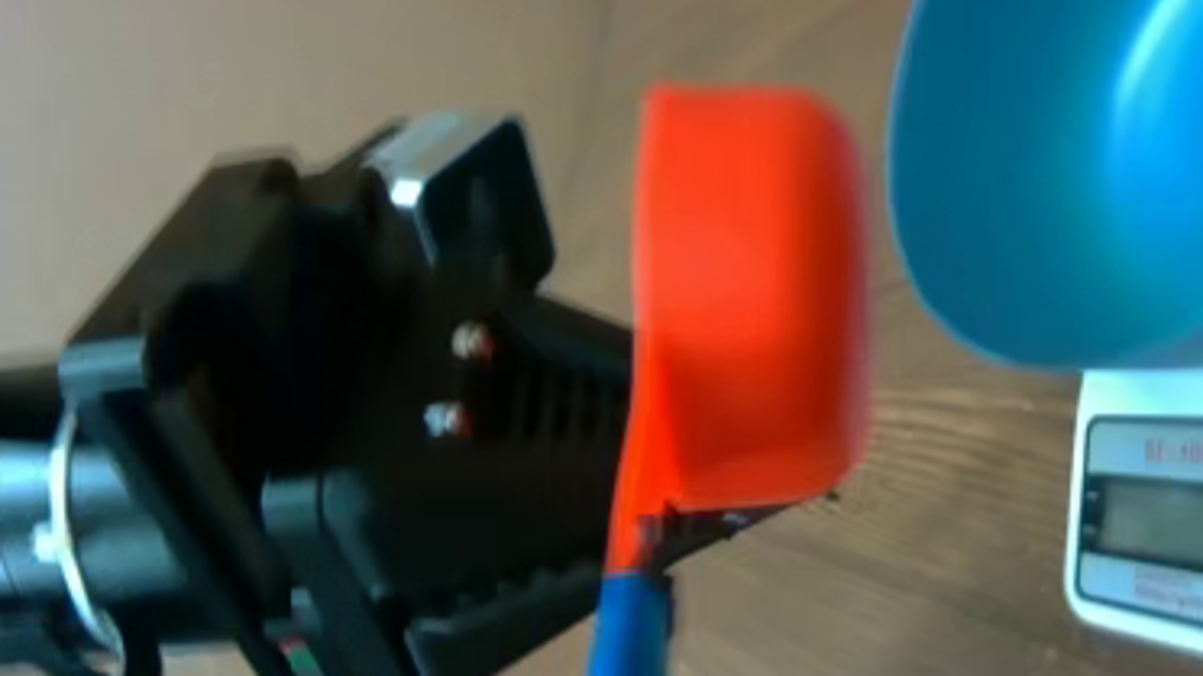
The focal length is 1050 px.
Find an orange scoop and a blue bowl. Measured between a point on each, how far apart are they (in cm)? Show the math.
Orange scoop: pixel (751, 363), depth ≈ 13.3 cm
Blue bowl: pixel (1191, 53), depth ≈ 28.1 cm
Gap in the image plane ≈ 16.0 cm
Depth gap = 28.1 − 13.3 = 14.8 cm
Distance = √(gap in the image plane² + depth gap²) = √(16.0² + 14.8²) = 21.8 cm
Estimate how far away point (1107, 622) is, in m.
0.31
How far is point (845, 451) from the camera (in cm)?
14.6
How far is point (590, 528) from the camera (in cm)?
16.5
